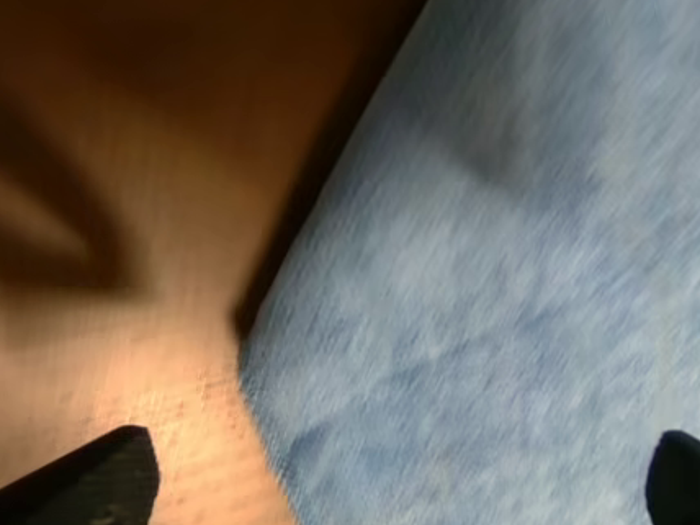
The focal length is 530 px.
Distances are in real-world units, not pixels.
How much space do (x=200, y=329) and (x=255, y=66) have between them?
0.061 metres

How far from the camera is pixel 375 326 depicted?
14.4cm

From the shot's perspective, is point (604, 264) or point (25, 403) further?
point (604, 264)

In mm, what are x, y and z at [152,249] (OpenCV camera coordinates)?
(-42, -3, 118)

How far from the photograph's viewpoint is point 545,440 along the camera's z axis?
187mm

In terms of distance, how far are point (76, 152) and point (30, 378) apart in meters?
0.050

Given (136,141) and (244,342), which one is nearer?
(136,141)

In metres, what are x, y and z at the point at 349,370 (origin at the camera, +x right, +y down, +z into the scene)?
(0.000, 0.030, 0.146)

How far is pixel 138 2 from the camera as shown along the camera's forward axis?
0.102 m

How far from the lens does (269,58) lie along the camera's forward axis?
4.43 inches

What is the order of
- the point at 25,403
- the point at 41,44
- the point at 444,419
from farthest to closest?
the point at 444,419 > the point at 25,403 > the point at 41,44

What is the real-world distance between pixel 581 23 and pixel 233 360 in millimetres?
124

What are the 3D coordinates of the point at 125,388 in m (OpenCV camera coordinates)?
(-0.051, 0.029, 0.127)

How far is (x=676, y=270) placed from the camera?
0.180 m

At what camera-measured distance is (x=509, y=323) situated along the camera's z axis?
16.1cm

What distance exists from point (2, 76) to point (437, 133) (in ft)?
0.291

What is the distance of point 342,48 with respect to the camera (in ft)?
0.383

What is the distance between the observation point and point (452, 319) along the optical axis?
15.2cm

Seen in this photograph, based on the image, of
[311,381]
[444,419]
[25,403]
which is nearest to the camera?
[25,403]

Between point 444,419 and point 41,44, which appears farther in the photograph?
point 444,419

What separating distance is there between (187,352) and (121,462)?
0.139 feet

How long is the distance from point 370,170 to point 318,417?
0.227ft

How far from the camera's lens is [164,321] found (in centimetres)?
12.4
